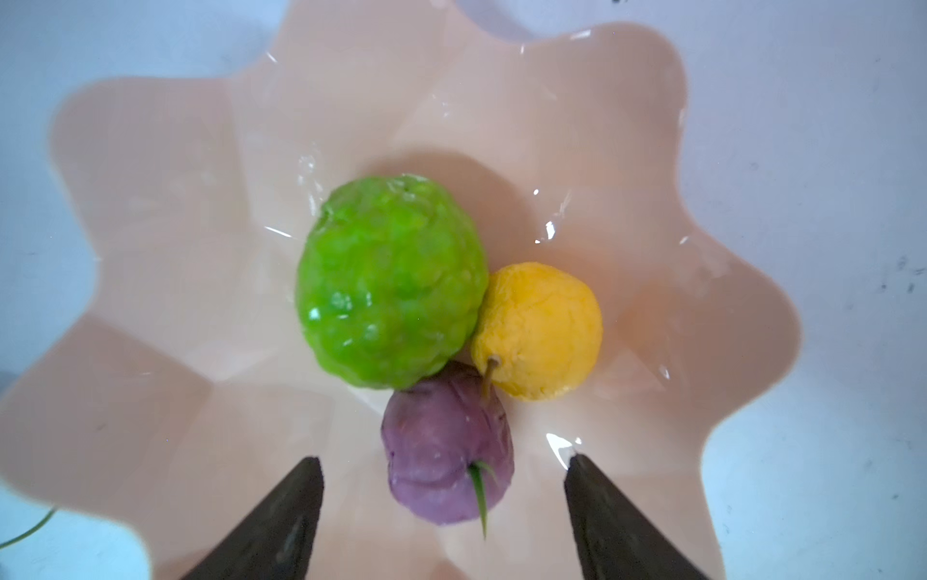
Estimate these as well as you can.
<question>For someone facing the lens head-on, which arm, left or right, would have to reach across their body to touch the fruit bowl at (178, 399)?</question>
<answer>Left</answer>
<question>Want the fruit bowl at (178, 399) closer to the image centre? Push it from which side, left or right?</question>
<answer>Left</answer>
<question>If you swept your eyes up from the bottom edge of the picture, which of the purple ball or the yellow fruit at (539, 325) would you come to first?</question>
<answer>The purple ball</answer>
